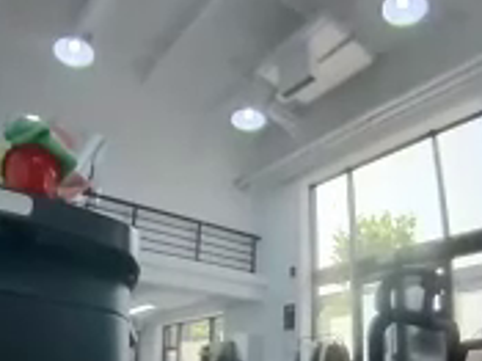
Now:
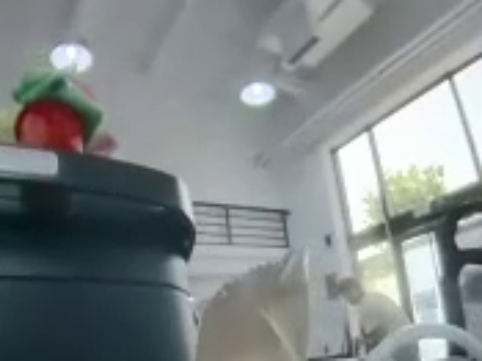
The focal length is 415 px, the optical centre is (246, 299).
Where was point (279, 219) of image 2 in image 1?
[249, 243]
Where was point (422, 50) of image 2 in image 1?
[411, 106]
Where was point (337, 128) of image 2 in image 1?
[319, 165]
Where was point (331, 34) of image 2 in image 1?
[328, 76]
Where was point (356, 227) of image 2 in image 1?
[322, 262]
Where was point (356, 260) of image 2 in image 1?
[317, 295]
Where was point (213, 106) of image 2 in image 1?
[204, 123]
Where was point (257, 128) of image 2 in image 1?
[242, 151]
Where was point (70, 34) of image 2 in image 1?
[77, 28]
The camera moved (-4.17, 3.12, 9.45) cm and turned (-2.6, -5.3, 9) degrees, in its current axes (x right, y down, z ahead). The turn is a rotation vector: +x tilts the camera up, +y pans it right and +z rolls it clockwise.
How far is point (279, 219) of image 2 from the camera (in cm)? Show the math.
Match in image 1: (249, 243)
Lens distortion: small
With the camera's turn undone = (249, 243) rotated by (2.6, 5.3, -9) degrees = (277, 221)
Disparity in x = 277 - 279 = -2 px, too small to triangulate
Estimated depth ~ 740.5 cm
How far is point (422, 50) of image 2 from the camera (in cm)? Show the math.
Match in image 1: (411, 106)
Lens distortion: too large to triangulate
Estimated depth ~ 480.6 cm
